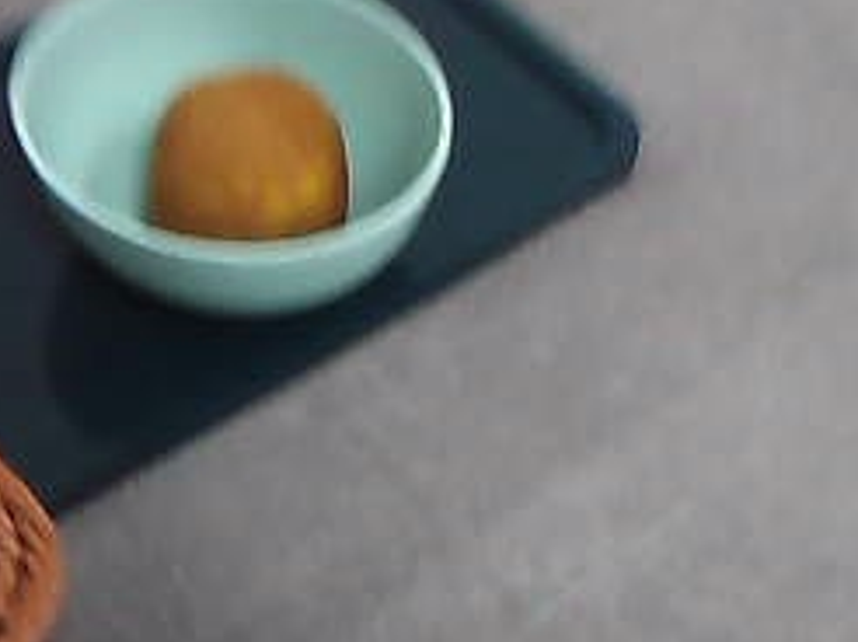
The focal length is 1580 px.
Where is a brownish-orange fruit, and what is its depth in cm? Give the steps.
Position in the image: (249, 155)
Edge pixels: (155, 155), (343, 155)
Span in pixels = 343 - 155 = 188 px
Physical span: about 5.3 cm
Distance = focal length * physical span / span in pixels = 1580 * 5.3 / 188 = 44.5 cm
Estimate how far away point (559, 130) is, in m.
0.549
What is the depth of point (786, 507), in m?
0.480
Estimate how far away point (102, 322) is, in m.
0.465
